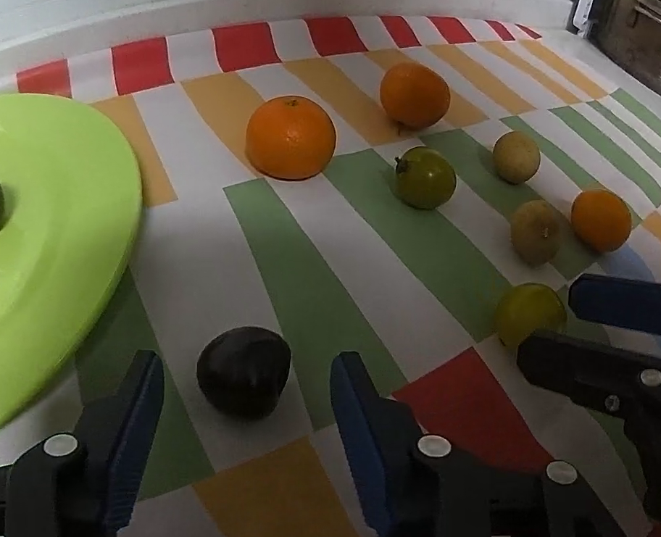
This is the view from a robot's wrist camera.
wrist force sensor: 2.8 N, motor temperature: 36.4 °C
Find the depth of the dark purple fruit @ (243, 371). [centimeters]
11.9 centimeters
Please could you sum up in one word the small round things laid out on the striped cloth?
Fruit
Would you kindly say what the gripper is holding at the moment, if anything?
Nothing yet
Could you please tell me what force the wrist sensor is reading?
The wrist force sensor is reading 2.8 N.
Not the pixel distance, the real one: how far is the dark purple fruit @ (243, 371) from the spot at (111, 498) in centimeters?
5.7 centimeters
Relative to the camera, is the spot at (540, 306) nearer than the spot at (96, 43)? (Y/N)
Y
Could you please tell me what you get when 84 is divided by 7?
84 divided by 7 is 12.
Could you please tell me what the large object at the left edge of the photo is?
It is a bright green plate.
